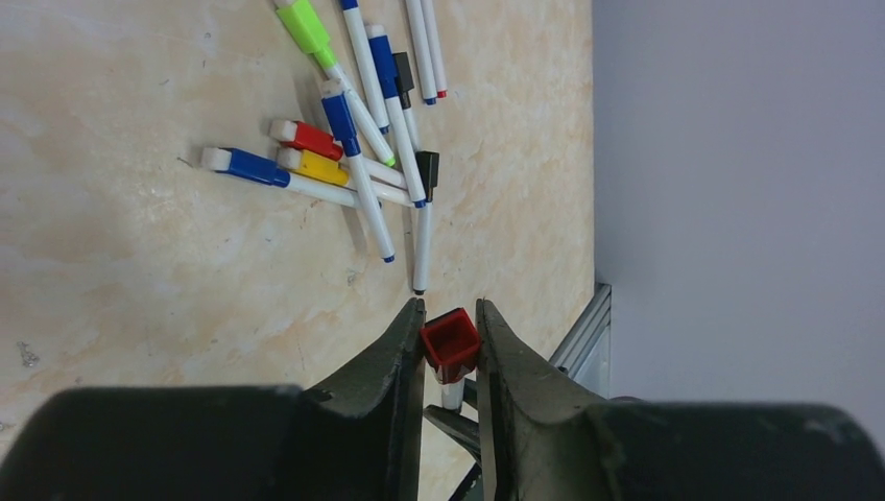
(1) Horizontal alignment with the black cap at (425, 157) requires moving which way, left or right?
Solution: left
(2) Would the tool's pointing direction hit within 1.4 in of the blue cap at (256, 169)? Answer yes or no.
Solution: no
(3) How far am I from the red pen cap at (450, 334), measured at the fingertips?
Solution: 2.9 cm
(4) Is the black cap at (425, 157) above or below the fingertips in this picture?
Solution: above
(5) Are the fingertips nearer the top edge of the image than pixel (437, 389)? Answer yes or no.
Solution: yes
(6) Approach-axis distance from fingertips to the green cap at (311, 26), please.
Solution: 14.7 cm
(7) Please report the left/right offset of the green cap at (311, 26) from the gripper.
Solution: left: 6.9 cm
